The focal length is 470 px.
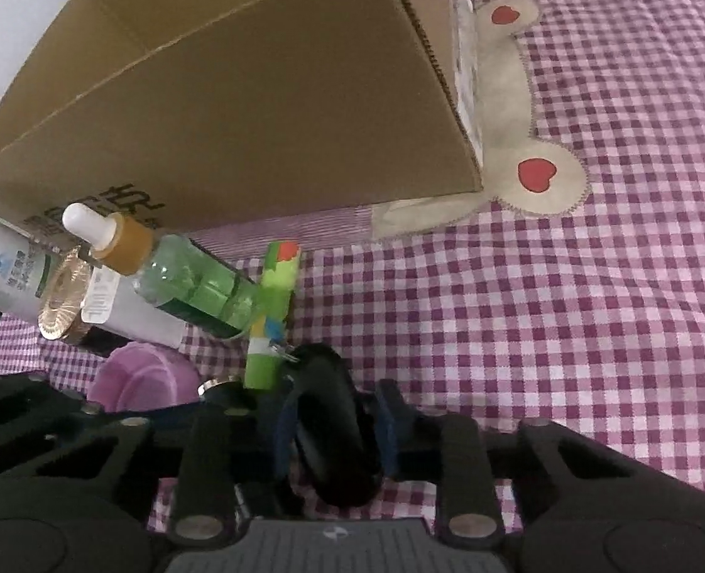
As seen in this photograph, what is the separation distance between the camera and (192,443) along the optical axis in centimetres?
7.7

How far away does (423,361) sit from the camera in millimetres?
159

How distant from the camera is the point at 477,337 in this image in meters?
0.154

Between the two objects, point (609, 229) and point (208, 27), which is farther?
point (609, 229)

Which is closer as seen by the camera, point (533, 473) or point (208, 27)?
point (533, 473)

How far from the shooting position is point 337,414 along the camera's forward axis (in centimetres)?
12.7

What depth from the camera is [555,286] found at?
146 mm

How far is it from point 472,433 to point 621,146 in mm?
135

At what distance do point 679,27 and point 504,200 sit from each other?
13.6 centimetres

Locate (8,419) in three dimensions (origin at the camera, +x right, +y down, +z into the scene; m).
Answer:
(-0.106, 0.042, 0.113)

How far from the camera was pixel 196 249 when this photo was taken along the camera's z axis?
0.554 feet

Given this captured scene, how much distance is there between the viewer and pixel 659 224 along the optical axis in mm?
138

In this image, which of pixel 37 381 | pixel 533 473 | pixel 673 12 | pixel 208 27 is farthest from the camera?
pixel 673 12

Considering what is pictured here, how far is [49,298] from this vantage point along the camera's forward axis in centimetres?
21.6

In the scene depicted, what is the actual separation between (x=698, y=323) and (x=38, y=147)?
0.863 feet

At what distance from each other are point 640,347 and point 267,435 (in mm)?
113

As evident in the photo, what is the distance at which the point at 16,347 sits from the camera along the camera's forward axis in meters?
0.299

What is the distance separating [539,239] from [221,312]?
0.404 ft

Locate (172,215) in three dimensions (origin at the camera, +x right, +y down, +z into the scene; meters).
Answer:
(-0.091, -0.035, 0.223)

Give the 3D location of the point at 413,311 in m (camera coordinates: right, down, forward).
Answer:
(0.022, 0.009, 0.169)

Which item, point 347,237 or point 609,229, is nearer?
point 609,229

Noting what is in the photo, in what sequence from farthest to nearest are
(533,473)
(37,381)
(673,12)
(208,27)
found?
(673,12) → (37,381) → (208,27) → (533,473)

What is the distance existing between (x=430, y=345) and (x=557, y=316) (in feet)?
0.147
